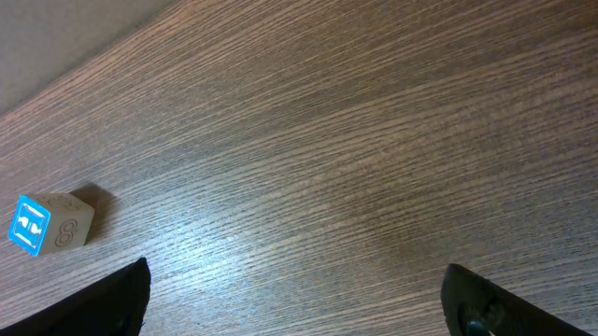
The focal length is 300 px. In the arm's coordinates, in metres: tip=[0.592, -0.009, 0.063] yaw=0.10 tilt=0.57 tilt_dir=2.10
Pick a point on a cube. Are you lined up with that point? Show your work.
Cube: pixel (49, 229)
Where the gripper would land: (330, 243)
Error right in the picture ~ -0.161 m
Error up in the picture ~ 0.004 m
Picture right, in the arm's axes = (cos(yaw), sin(yaw)) = (cos(0.10), sin(0.10)) = (0.995, 0.100)
Picture up, in the arm's axes = (-sin(yaw), cos(yaw)) = (-0.100, 0.995)
Move = error right * picture right + error up * picture up = -0.161 * (0.995, 0.100) + 0.004 * (-0.100, 0.995) = (-0.161, -0.012) m
New position = tip + move = (0.592, -0.009) + (-0.161, -0.012) = (0.431, -0.021) m
Distance to move = sqrt((-0.161)**2 + (-0.012)**2) = 0.161 m
Lined up (within 0.02 m)? 0.161 >= 0.02, so no
